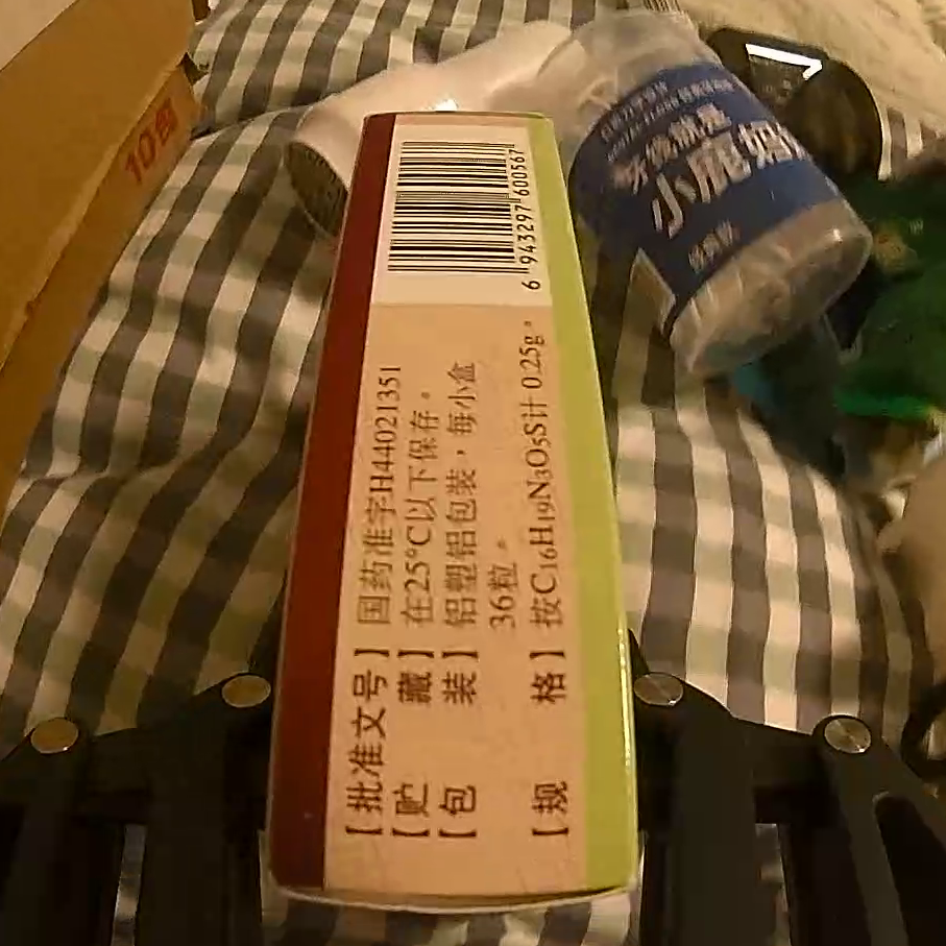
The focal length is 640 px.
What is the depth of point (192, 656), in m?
0.113
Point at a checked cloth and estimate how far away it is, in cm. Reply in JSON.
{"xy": [139, 425], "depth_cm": 15.5}
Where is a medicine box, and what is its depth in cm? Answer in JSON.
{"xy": [462, 487], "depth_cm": 7.9}
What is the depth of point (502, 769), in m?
0.062
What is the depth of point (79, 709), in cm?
10.7
